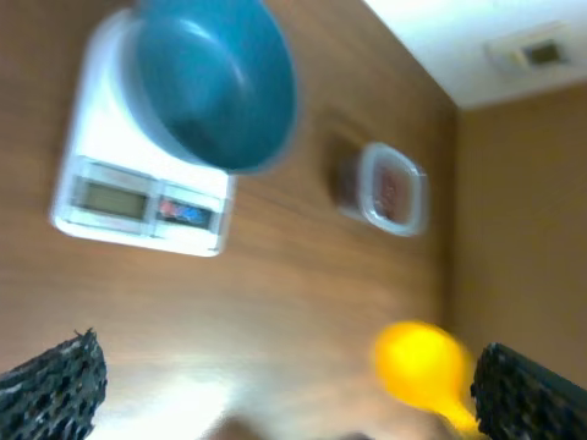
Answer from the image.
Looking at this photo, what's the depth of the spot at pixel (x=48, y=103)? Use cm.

32.4 centimetres

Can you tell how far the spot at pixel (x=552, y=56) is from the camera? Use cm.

78.2 centimetres

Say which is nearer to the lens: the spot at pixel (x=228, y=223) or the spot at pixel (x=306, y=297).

the spot at pixel (x=228, y=223)

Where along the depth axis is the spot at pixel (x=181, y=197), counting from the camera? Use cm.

38.9 centimetres

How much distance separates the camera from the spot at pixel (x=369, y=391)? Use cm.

66.8 centimetres

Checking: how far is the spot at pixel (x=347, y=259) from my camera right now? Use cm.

63.2 centimetres

